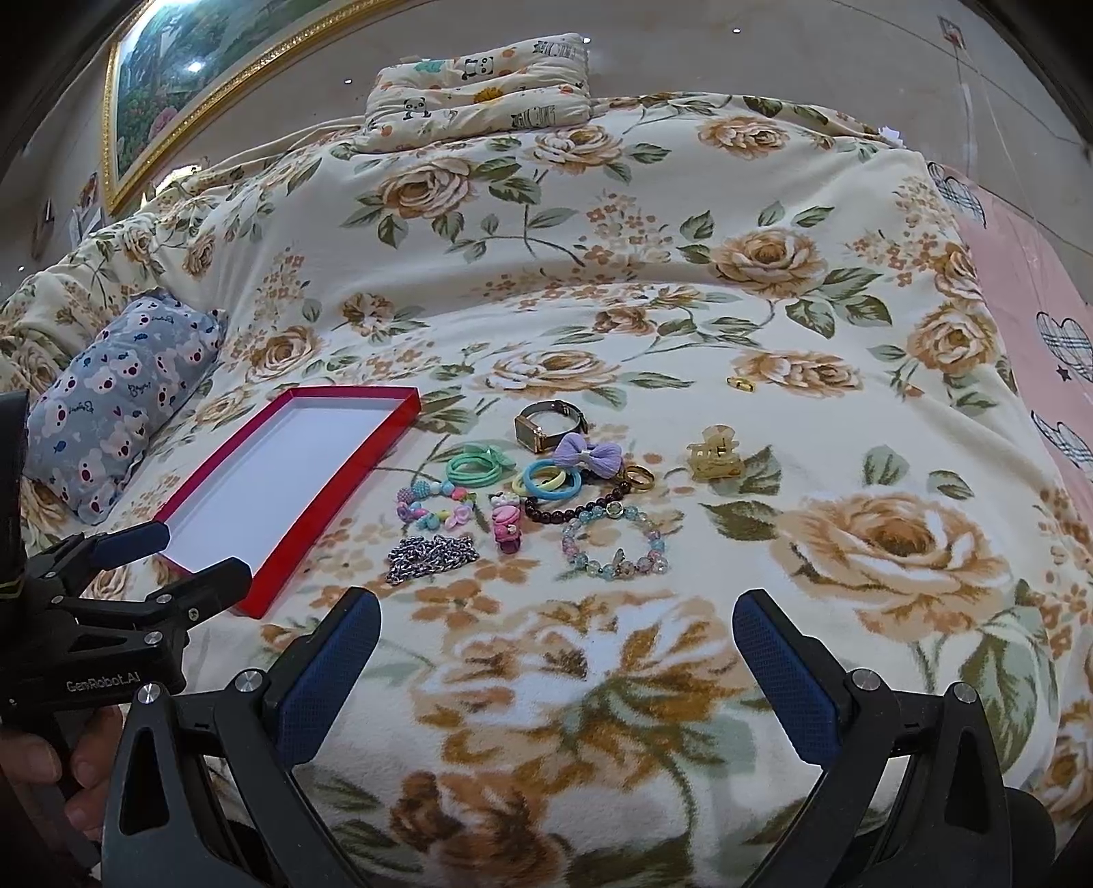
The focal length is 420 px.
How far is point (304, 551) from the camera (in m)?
0.280
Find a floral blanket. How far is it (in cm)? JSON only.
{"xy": [540, 723], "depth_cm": 16.3}
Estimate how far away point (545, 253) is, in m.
0.613
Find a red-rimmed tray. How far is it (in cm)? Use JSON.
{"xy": [271, 488], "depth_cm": 35.5}
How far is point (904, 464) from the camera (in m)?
0.256
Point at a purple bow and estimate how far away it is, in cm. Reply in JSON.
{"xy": [605, 458], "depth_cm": 30.3}
